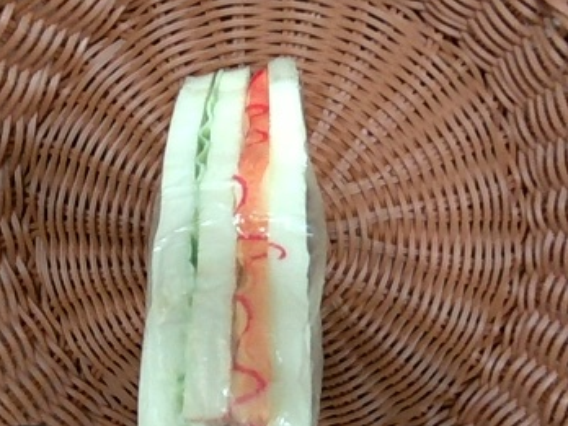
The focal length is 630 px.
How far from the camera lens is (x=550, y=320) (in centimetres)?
25.5

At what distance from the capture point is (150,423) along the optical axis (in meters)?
0.168

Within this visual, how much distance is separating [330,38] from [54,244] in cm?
14.9

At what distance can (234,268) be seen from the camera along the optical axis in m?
0.190

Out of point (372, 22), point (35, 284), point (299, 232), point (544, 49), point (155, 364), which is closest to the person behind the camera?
point (155, 364)

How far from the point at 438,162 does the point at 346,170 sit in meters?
0.038

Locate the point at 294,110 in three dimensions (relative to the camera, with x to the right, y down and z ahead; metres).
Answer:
(0.004, -0.036, 0.224)

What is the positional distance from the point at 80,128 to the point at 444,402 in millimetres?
200

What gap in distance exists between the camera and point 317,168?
0.882 feet

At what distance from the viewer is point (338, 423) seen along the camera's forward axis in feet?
0.927

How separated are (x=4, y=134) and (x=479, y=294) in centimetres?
21.0

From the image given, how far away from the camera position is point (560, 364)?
245mm

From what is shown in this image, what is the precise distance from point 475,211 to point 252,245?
11.5cm

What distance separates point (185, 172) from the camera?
8.37 inches

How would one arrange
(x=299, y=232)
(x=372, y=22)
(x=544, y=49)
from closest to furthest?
(x=299, y=232) → (x=544, y=49) → (x=372, y=22)

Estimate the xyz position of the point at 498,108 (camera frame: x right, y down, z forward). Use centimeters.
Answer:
(9.0, -4.3, 26.5)

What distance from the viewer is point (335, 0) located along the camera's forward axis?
26.2cm

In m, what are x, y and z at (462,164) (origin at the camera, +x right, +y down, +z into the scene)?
(0.075, -0.020, 0.264)

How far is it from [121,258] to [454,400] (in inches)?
6.33

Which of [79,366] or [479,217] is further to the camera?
[79,366]

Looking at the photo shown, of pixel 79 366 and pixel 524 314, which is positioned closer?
pixel 524 314

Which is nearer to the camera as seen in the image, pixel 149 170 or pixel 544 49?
pixel 544 49

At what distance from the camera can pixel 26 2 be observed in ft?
0.777
